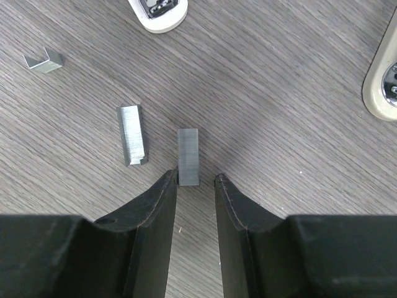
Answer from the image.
Before I go further, how long is the staples near (187, 157)?
Answer: 4 cm
